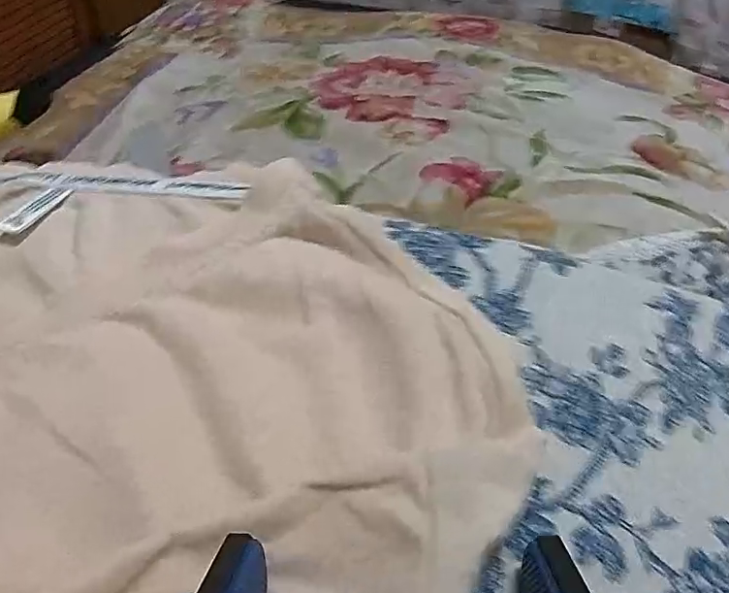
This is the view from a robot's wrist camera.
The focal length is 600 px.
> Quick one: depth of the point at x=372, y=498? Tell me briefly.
It's about 12.3 cm away.
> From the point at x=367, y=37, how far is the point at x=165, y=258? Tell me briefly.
It comes to 107.5 cm.
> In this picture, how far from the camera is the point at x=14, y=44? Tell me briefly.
It's about 97.1 cm away.
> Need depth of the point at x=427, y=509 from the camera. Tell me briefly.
It's 12.0 cm away.
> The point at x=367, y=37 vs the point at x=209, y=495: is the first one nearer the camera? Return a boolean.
false
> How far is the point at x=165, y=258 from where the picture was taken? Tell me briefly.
18.9 cm or so.
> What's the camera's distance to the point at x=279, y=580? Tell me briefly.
Approximately 11.1 cm.
